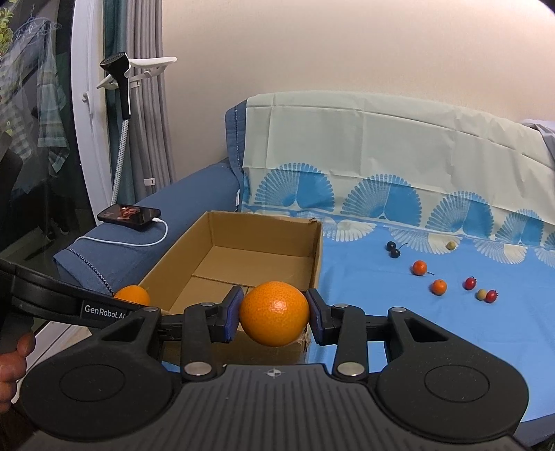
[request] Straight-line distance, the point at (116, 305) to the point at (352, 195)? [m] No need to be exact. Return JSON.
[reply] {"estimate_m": 0.78}
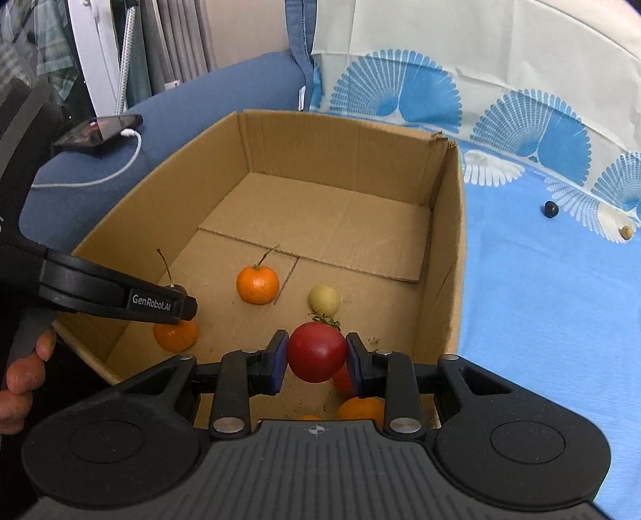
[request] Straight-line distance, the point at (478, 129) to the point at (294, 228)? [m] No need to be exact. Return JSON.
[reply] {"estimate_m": 0.43}
